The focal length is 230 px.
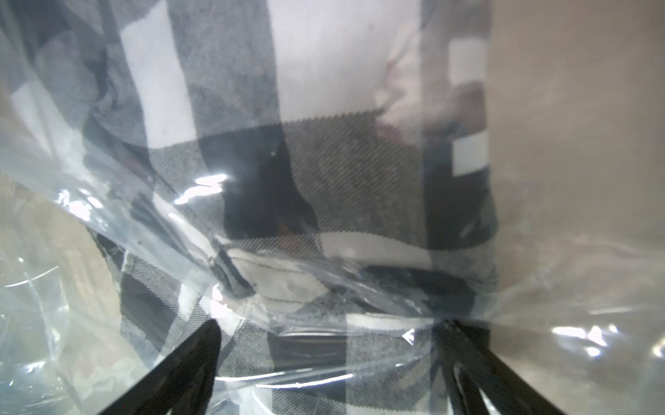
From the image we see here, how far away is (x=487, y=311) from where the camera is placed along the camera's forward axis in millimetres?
89

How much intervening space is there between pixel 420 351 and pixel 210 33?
0.135 meters

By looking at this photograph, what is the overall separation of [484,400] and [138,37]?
164 mm

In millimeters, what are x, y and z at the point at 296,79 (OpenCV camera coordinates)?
(-10, -35, 70)

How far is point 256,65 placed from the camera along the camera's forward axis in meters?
0.071

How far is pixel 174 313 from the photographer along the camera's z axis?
15.7 centimetres

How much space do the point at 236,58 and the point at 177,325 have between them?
0.542ft

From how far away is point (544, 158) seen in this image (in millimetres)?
70

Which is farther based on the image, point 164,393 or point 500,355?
point 500,355

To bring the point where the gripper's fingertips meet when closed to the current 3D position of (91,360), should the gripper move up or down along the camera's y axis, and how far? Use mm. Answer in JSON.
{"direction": "down", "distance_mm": 99}

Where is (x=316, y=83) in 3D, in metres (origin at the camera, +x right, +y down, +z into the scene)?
(-0.004, -0.034, 0.069)

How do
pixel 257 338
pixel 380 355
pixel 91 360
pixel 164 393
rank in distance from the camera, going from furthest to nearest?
1. pixel 91 360
2. pixel 257 338
3. pixel 380 355
4. pixel 164 393

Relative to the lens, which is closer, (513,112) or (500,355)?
(513,112)

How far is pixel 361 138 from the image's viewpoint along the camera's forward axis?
0.244 feet

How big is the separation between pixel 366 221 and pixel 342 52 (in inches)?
2.03

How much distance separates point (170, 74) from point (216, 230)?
59 mm

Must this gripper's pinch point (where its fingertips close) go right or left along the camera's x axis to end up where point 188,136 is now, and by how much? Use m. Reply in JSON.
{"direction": "left", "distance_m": 0.051}

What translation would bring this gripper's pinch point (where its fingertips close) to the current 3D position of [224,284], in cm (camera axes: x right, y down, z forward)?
(-5.6, -1.2, 2.9)

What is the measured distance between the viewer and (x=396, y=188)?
80 mm

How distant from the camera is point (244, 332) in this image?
0.132 m

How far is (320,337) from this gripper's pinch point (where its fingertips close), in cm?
2.4

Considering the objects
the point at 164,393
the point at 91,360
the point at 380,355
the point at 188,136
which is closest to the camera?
the point at 164,393

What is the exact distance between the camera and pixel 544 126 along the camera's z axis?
68 millimetres

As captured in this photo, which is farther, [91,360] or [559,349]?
[91,360]

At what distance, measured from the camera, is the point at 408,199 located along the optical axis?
8.1 centimetres

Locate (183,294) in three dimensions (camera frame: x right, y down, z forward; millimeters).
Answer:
(-92, 53, 147)

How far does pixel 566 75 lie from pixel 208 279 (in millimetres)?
164
